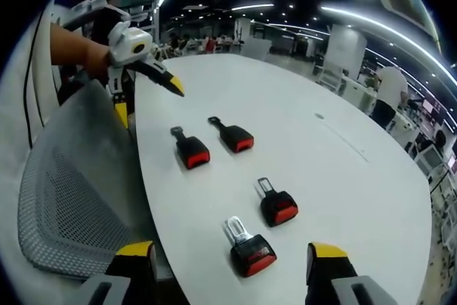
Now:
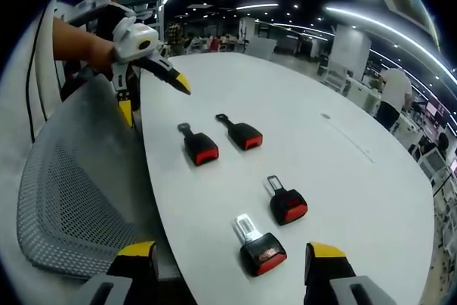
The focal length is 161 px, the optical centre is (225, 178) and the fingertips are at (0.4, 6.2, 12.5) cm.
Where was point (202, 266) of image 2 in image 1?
[195, 267]
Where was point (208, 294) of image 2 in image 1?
[201, 294]
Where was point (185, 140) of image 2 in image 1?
[177, 143]
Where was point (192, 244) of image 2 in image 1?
[185, 245]
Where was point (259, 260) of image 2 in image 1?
[249, 261]
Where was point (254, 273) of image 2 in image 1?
[244, 274]
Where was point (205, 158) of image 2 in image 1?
[197, 162]
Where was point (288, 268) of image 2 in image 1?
[278, 269]
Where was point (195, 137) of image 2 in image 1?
[187, 141]
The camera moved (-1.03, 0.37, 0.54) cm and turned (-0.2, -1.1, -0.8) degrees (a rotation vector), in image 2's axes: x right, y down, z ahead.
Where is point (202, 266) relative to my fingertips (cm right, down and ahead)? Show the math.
Same point in image 1: (195, 267)
Lens distortion: too large to triangulate
Depth by eye ≈ 19.4 cm
Right of the camera ≈ -3.2 cm
Down from the camera ≈ 12.1 cm
Offset = (right, down, depth) - fingertips = (-3.2, 12.1, 19.4) - (0.4, 6.2, 12.5) = (-3.6, 5.9, 6.9) cm
Between the fingers? no
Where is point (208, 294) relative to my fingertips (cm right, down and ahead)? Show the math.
Same point in image 1: (201, 294)
Lens distortion: too large to triangulate
Depth by eye ≈ 17.0 cm
Right of the camera ≈ -2.2 cm
Down from the camera ≈ 15.1 cm
Offset = (right, down, depth) - fingertips = (-2.2, 15.1, 17.0) - (0.4, 6.2, 12.5) = (-2.6, 8.9, 4.5) cm
Between the fingers? no
